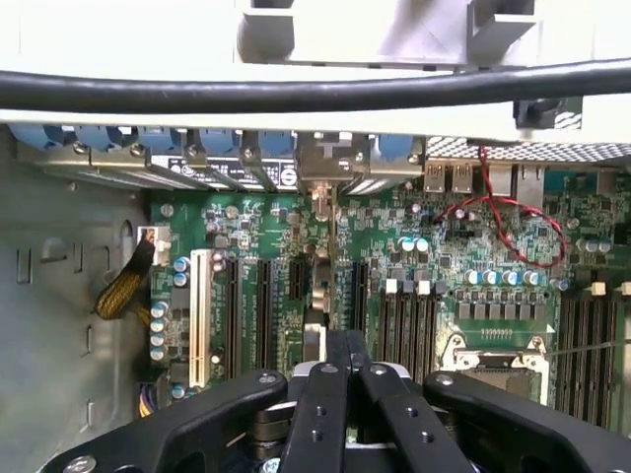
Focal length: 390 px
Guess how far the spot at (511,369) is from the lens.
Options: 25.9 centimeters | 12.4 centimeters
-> 25.9 centimeters
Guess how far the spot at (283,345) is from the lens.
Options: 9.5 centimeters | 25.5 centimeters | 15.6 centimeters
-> 25.5 centimeters
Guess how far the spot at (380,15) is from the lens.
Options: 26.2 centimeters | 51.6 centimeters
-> 26.2 centimeters
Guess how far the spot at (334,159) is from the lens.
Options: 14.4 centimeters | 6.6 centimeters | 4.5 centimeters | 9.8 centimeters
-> 14.4 centimeters
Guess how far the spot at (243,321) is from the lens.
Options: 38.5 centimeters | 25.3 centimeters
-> 25.3 centimeters
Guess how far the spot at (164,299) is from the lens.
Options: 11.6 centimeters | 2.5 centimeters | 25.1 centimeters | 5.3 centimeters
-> 25.1 centimeters
